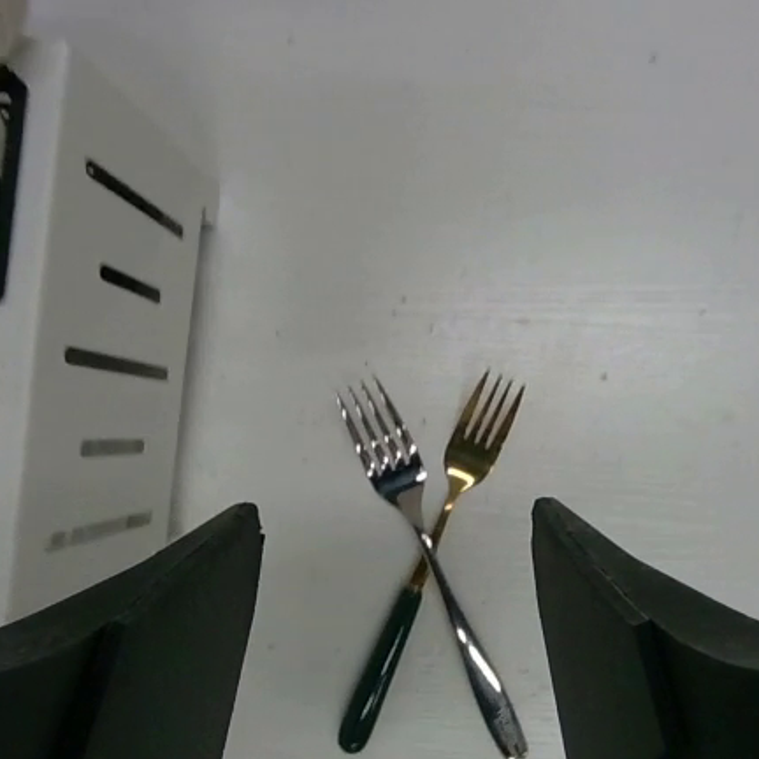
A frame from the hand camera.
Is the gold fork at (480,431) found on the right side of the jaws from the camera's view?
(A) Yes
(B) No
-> (A)
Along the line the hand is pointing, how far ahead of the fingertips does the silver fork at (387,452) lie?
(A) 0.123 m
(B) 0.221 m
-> (A)
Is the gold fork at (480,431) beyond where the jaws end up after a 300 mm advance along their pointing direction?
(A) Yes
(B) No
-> (B)
